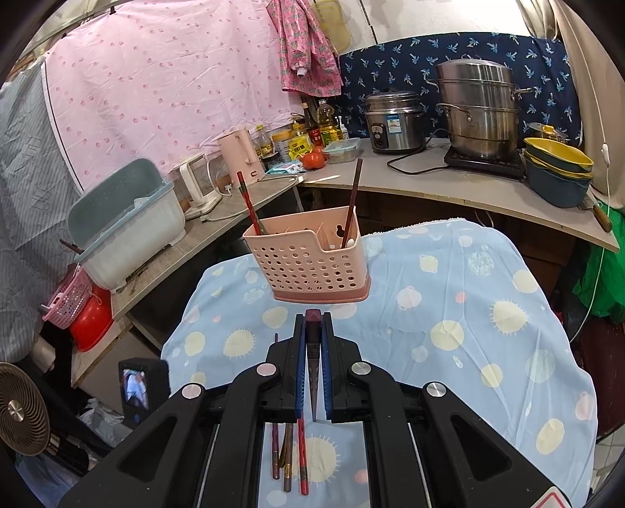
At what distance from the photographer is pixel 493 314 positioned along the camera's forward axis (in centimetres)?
28.1

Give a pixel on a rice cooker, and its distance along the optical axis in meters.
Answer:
(395, 121), 0.777 meters

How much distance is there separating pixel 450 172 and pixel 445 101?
0.244 meters

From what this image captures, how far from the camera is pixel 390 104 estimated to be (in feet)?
2.459

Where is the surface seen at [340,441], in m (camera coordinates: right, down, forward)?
(0.031, 0.215, 0.234)

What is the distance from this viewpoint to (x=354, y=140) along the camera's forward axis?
0.977 metres

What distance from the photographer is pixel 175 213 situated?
670 mm

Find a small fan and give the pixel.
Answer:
(20,410)

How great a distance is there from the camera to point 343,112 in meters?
1.218

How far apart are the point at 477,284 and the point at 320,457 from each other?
34.5cm

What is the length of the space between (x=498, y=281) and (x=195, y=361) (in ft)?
1.822

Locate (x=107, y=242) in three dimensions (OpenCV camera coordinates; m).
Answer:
(-0.594, -0.059, 0.505)

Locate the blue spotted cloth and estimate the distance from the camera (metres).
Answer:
(488, 352), 0.248 metres

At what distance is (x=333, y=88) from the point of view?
1.054m

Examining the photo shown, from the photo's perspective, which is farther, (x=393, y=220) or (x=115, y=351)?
(x=393, y=220)

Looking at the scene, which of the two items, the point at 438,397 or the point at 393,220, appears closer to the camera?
the point at 438,397

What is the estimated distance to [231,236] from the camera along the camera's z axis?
2.931ft

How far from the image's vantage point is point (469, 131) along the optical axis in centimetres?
54.1

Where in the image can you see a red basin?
(92,321)

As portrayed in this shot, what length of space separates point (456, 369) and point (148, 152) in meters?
1.102

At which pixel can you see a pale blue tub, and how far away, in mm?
(125, 231), 544 mm

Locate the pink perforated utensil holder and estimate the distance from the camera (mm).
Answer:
(313, 264), 380 mm

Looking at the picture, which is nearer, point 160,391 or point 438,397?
point 438,397
